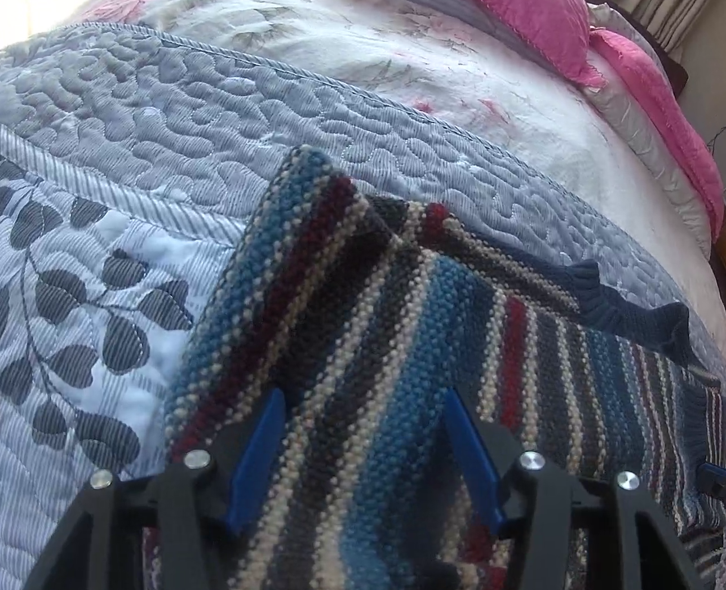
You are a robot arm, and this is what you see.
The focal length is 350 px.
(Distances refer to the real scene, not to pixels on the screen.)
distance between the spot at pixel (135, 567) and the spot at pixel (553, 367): 18.2 centimetres
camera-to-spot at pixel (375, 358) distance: 12.6 centimetres
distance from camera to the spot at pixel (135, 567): 4.5 centimetres
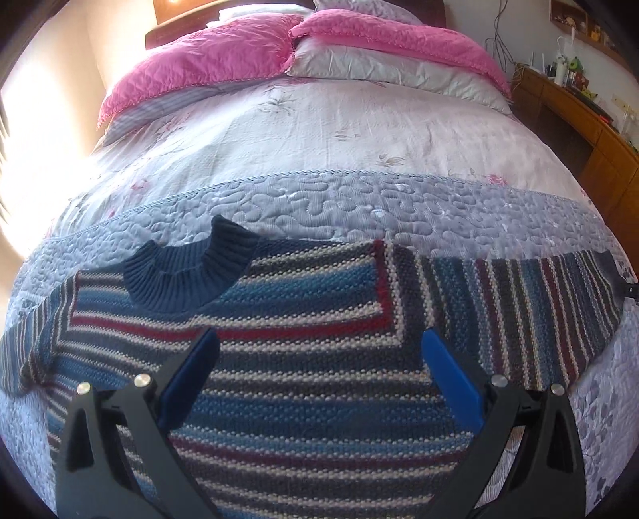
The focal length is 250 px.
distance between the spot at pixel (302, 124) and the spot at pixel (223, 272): 32.1 centimetres
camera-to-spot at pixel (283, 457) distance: 13.4 centimetres
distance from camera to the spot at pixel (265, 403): 15.6 centimetres
